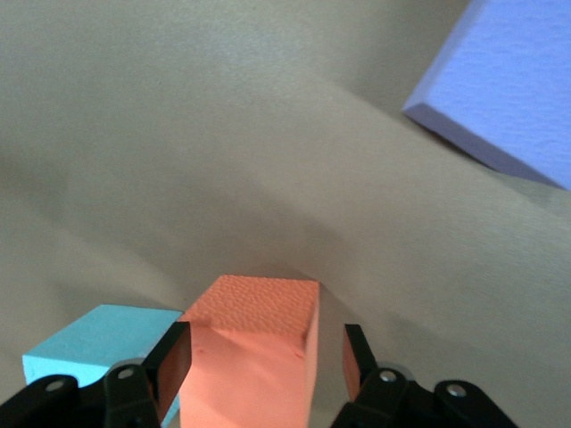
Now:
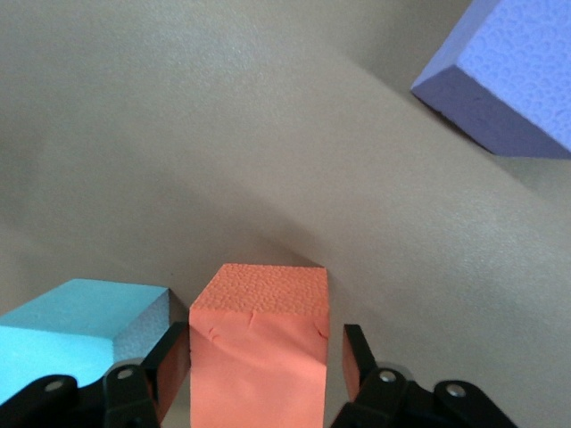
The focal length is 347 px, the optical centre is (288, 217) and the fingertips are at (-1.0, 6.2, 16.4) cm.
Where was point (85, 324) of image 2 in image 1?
[104, 353]
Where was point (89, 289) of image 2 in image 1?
[112, 315]
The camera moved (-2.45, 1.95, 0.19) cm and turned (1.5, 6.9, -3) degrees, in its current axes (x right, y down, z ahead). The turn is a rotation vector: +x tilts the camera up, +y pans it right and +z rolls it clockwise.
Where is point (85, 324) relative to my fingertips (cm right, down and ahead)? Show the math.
Same point in image 1: (104, 353)
Lens distortion: small
With the camera's turn undone = (104, 353) rotated by (-1.5, -6.9, 3) degrees = (36, 363)
Shift in x = 36 - 85 = -49 px
Pixels from centre = 36 - 288 = -252 px
Depth = (focal length * move right - pixels from centre * move ahead) / shift = (347 * (-2.45) - (-252) * 0.19) / (-49) = (-850.15 - (-47.88)) / (-49) = -802.27 / (-49) = 16.4 cm
Right of the camera = (x - centre x) * depth / focal length = (85 - 288) * 16.4 / 347 = -9.6 cm
Down from the camera = (y - centre y) * depth / focal length = (324 - 217) * 16.4 / 347 = 5.1 cm
Offset = (right, down, depth) - fingertips = (-9.6, 5.1, 16.4) - (-1.0, 6.2, 16.4) = (-8.6, -1.1, 0.0) cm
Would closing now pinch that exact spot? no
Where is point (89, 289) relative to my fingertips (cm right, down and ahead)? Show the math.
Same point in image 1: (112, 315)
Lens distortion: small
With the camera's turn undone = (112, 315) rotated by (-1.5, -6.9, 3) degrees = (48, 321)
Shift in x = 48 - 89 = -41 px
Pixels from centre = 48 - 288 = -240 px
Depth = (focal length * move right - pixels from centre * move ahead) / shift = (347 * (-2.45) - (-240) * 0.19) / (-41) = (-850.15 - (-45.6)) / (-41) = -804.55 / (-41) = 19.6 cm
Right of the camera = (x - centre x) * depth / focal length = (89 - 288) * 19.6 / 347 = -11.2 cm
Down from the camera = (y - centre y) * depth / focal length = (289 - 217) * 19.6 / 347 = 4.1 cm
Offset = (right, down, depth) - fingertips = (-11.2, 4.1, 19.6) - (-1.0, 6.2, 16.4) = (-10.2, -2.1, 3.2) cm
Would closing now pinch that exact spot? no
